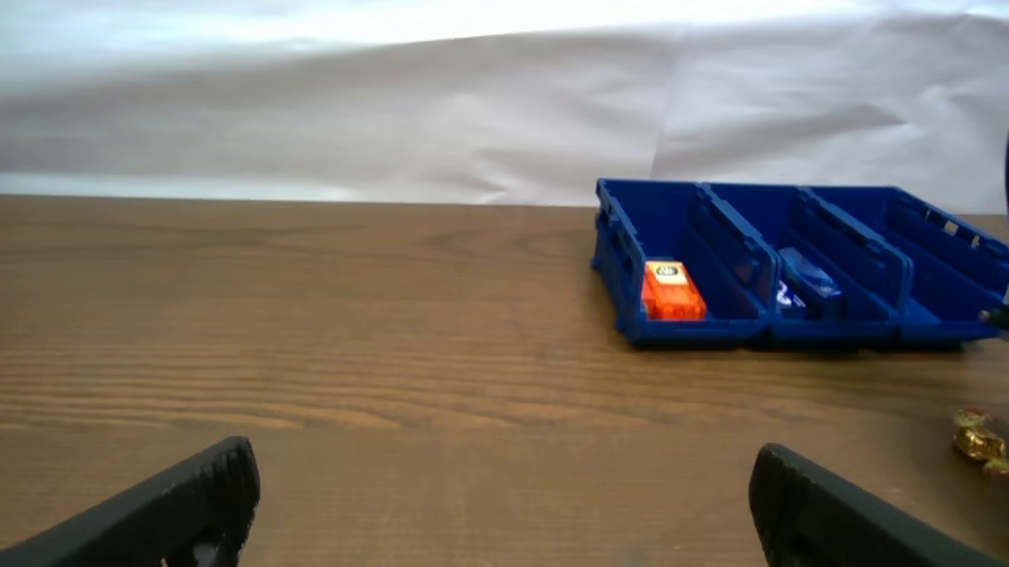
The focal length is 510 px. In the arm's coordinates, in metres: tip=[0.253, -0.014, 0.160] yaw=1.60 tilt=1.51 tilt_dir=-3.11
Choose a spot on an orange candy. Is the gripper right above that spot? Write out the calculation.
Orange candy: at (670, 296)
Going straight down, the gripper lands: below the picture
Gap right in the picture ≈ 0.125 m
Gap up in the picture ≈ 0.280 m
Picture right, in the arm's axes = (cos(yaw), sin(yaw)) = (cos(1.60), sin(1.60)) = (-0.029, 1.000)
Picture up, in the arm's axes = (-sin(yaw), cos(yaw)) = (-1.000, -0.029)
Move = gap right * picture right + gap up * picture up = 0.125 * (-0.029, 1.000) + 0.280 * (-1.000, -0.029) = (-0.284, 0.117) m
Goal = tip + move = (0.253, -0.014) + (-0.284, 0.117) = (-0.031, 0.103) m
Length of the move = sqrt((-0.284)^2 + 0.117^2) = 0.307 m
Lined up (within 0.02 m)? 0.307 >= 0.02, so no
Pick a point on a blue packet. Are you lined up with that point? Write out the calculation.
Blue packet: at (804, 276)
Going straight down, the gripper lands: below the picture
Gap right in the picture ≈ 0.246 m
Gap up in the picture ≈ 0.322 m
Picture right, in the arm's axes = (cos(yaw), sin(yaw)) = (cos(1.60), sin(1.60)) = (-0.029, 1.000)
Picture up, in the arm's axes = (-sin(yaw), cos(yaw)) = (-1.000, -0.029)
Move = gap right * picture right + gap up * picture up = 0.246 * (-0.029, 1.000) + 0.322 * (-1.000, -0.029) = (-0.329, 0.237) m
Goal = tip + move = (0.253, -0.014) + (-0.329, 0.237) = (-0.076, 0.223) m
Length of the move = sqrt((-0.329)^2 + 0.237^2) = 0.405 m
Lined up (within 0.02 m)? 0.405 >= 0.02, so no
